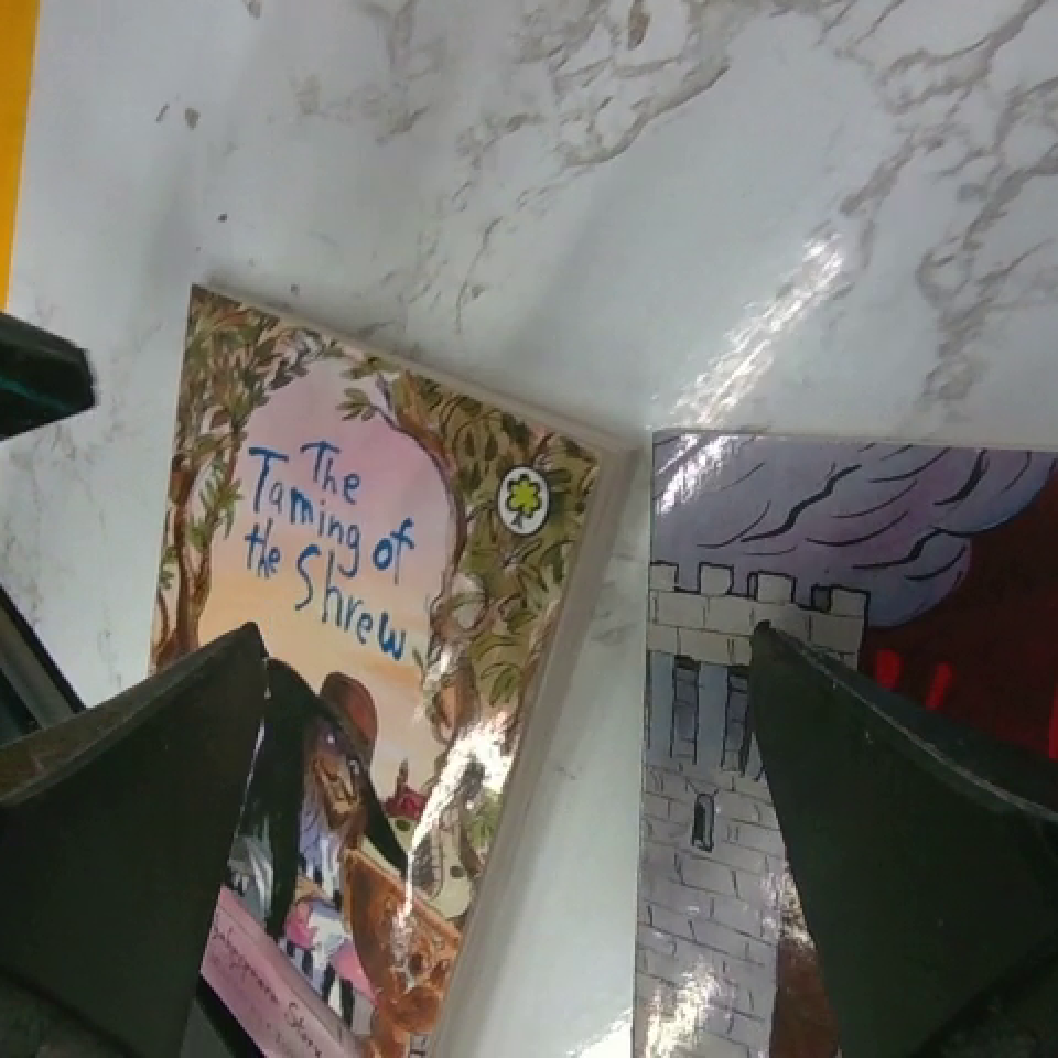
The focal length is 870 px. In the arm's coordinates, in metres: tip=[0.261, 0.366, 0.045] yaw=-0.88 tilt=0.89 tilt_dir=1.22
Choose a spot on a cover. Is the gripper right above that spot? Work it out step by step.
Cover: at (1032, 594)
Spot straight below the gripper: (565, 625)
Offset right in the image ~ 0.078 m
Offset up in the image ~ 0.012 m
Image right, in the arm's axes = (cos(yaw), sin(yaw)) = (cos(-0.88), sin(-0.88)) = (0.637, -0.771)
Image up, in the arm's axes = (-sin(yaw), cos(yaw)) = (0.771, 0.637)
Move = offset right * image right + offset up * image up = 0.078 * (0.637, -0.771) + 0.012 * (0.771, 0.637) = (0.059, -0.052) m
Target = tip + move = (0.261, 0.366) + (0.059, -0.052) = (0.320, 0.314) m
Distance to move = sqrt(0.059**2 + (-0.052)**2) = 0.079 m
Lined up (within 0.02 m)? 0.079 >= 0.02, so no
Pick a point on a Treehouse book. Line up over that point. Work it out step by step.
Treehouse book: at (404, 523)
Spot straight below the gripper: (565, 625)
Offset right in the image ~ -0.040 m
Offset up in the image ~ 0.018 m
Image right, in the arm's axes = (cos(yaw), sin(yaw)) = (cos(-0.88), sin(-0.88)) = (0.637, -0.771)
Image up, in the arm's axes = (-sin(yaw), cos(yaw)) = (0.771, 0.637)
Move = offset right * image right + offset up * image up = -0.040 * (0.637, -0.771) + 0.018 * (0.771, 0.637) = (-0.012, 0.042) m
Target = tip + move = (0.261, 0.366) + (-0.012, 0.042) = (0.249, 0.408) m
Distance to move = sqrt((-0.012)**2 + 0.042**2) = 0.044 m
Lined up to begin with (within 0.02 m)? 0.044 >= 0.02, so no
